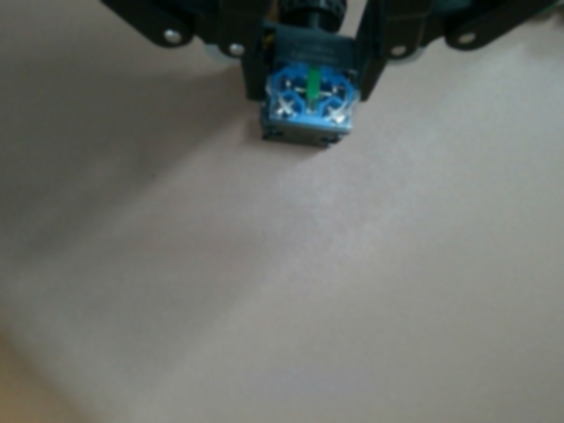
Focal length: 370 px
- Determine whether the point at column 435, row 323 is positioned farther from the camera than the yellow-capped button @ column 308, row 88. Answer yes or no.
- yes
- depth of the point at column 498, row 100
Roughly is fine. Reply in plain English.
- In camera coordinates, the point at column 498, row 100 has a depth of 19 cm.
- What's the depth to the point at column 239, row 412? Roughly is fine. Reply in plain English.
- Seen from the camera, the point at column 239, row 412 lies at a depth of 15 cm.
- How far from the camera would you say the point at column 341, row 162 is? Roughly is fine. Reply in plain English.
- The distance between the lens and the point at column 341, row 162 is 17 cm.
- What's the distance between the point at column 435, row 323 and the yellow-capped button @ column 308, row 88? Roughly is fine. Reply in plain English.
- The vector from the point at column 435, row 323 to the yellow-capped button @ column 308, row 88 has a length of 12 cm.
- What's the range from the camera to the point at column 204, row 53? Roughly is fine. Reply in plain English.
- The camera sees the point at column 204, row 53 at a depth of 17 cm.
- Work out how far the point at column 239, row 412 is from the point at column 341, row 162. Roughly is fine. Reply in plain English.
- A string stretched from the point at column 239, row 412 to the point at column 341, row 162 would measure 12 cm.
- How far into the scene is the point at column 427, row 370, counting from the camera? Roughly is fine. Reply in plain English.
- The point at column 427, row 370 lies at roughly 17 cm from the camera.
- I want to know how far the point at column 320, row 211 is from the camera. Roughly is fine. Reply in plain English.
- Measured from the camera, the point at column 320, row 211 is 17 cm away.
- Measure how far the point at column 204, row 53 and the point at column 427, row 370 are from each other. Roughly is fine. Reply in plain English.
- The Euclidean distance from the point at column 204, row 53 to the point at column 427, row 370 measures 18 cm.
